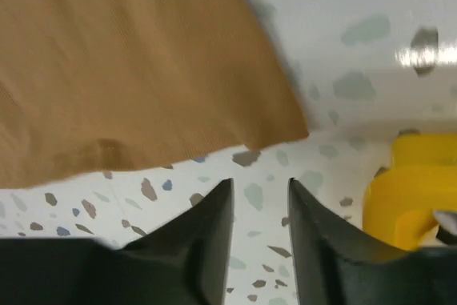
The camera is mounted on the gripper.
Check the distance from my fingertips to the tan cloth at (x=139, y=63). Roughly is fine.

Looks like 0.10 metres.

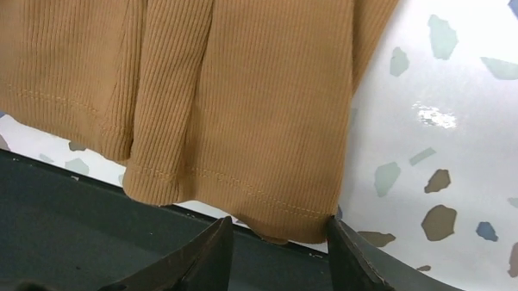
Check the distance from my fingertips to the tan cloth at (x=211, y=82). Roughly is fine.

Looks like 0.07 metres.

